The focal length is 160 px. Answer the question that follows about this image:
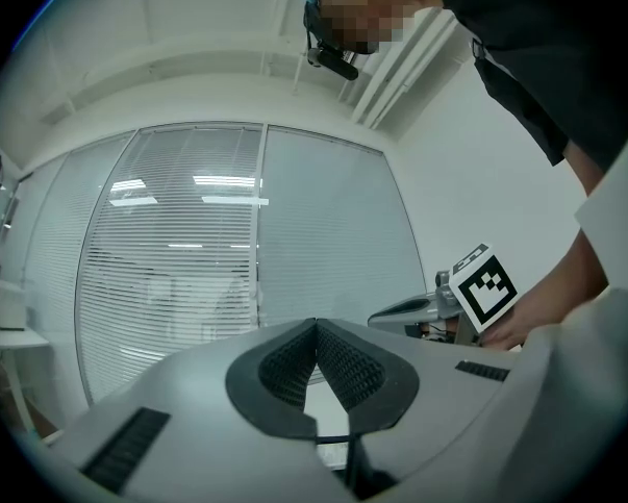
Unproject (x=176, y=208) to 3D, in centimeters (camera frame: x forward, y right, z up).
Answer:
(62.4, -68.9, 20.9)

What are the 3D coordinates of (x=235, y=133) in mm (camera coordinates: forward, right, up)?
(844, -530, 795)

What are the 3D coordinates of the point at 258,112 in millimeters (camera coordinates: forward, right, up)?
(924, -424, 1059)

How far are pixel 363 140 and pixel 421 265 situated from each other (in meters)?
1.120

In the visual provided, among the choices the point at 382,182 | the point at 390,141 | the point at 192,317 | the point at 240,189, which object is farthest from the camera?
the point at 390,141

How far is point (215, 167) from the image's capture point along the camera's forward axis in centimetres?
74.3

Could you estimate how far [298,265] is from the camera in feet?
2.408

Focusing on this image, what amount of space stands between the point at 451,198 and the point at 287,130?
3.950 ft

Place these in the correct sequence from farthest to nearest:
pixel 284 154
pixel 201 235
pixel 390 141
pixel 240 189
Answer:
pixel 390 141 > pixel 284 154 > pixel 240 189 > pixel 201 235

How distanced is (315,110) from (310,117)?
14.4 centimetres

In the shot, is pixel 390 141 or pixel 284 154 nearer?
pixel 284 154

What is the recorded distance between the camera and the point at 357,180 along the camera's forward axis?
3.262 feet

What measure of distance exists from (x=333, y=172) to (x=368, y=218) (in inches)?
14.81

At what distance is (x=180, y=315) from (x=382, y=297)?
97.6 cm

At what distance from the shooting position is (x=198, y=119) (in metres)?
0.749

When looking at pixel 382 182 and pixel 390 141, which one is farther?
pixel 390 141

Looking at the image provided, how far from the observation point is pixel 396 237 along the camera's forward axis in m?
0.948

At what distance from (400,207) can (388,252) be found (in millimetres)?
401

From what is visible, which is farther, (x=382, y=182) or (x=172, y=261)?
(x=382, y=182)

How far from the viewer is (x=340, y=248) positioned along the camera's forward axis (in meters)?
0.815

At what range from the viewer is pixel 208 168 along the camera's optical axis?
731mm

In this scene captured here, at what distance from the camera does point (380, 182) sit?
3.472 feet

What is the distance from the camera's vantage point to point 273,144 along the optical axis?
897 millimetres
